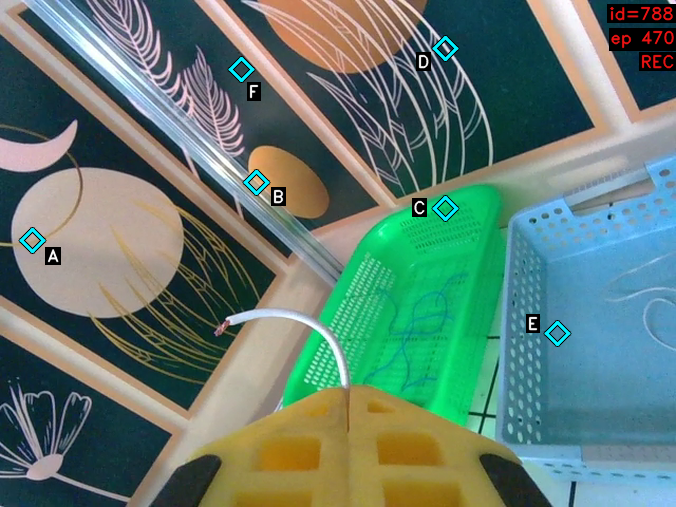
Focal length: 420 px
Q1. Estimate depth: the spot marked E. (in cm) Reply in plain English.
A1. I'd estimate 45 cm.

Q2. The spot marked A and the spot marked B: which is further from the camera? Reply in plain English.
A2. The spot marked B is more distant.

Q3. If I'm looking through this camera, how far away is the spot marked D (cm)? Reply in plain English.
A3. Roughly 47 cm.

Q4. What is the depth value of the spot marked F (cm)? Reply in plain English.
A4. It's roughly 63 cm from the lens.

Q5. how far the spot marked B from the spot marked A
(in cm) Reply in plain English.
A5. Roughly 39 cm in a straight line.

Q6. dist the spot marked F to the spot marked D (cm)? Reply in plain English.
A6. My estimate is 31 cm.

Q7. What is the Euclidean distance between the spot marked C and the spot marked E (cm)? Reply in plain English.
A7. 25 cm or so.

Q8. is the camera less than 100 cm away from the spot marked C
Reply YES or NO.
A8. YES

